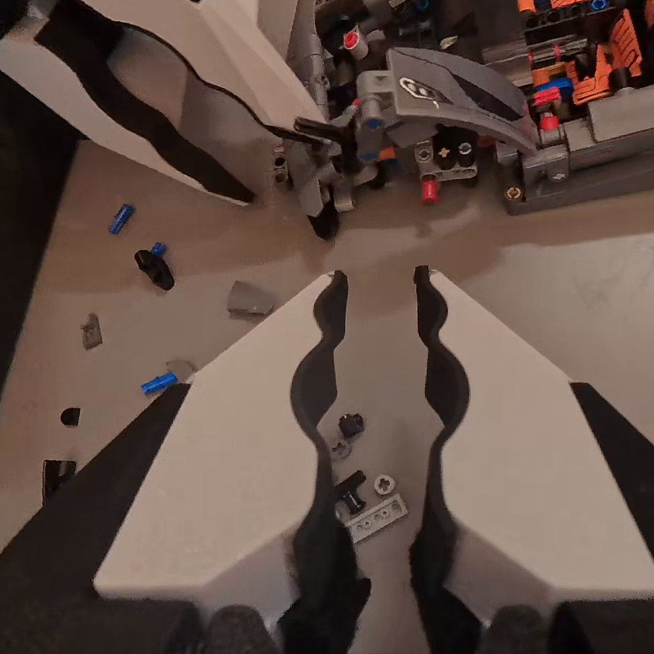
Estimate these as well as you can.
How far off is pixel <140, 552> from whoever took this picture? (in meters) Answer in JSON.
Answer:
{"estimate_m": 0.069}
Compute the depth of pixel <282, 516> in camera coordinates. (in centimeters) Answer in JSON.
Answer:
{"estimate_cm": 7.2}
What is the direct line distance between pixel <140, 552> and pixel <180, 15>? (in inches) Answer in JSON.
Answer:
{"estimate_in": 6.4}
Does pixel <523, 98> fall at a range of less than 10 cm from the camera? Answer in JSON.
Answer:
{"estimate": false}
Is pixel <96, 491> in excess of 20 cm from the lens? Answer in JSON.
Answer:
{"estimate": false}
